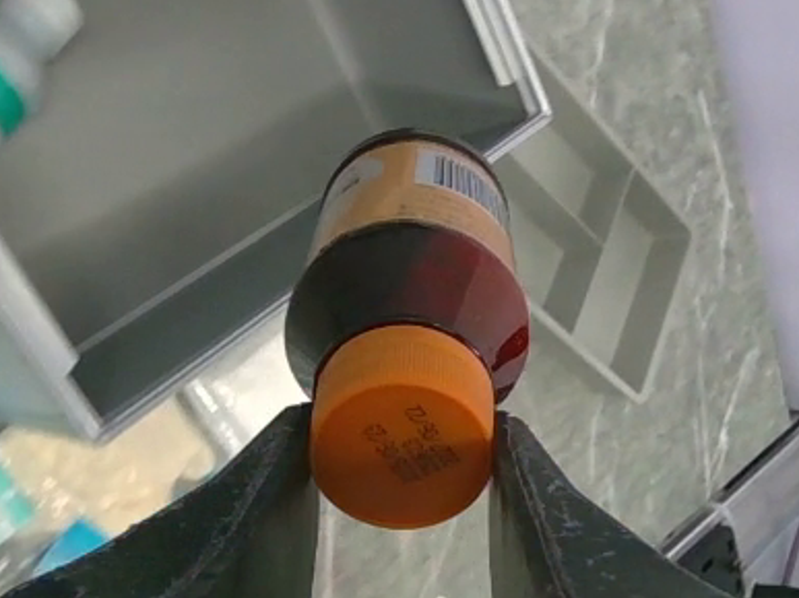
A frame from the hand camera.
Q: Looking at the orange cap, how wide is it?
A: 26 millimetres.
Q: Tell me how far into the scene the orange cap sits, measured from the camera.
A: 131 millimetres.
